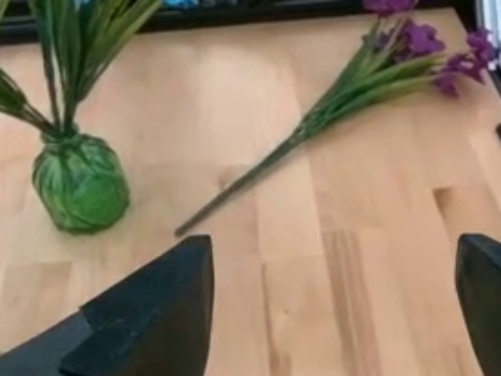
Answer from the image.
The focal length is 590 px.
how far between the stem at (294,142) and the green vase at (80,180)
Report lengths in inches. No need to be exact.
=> Approximately 7 inches.
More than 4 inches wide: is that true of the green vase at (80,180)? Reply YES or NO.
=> NO.
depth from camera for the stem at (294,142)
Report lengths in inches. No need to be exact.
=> Approximately 20 inches.
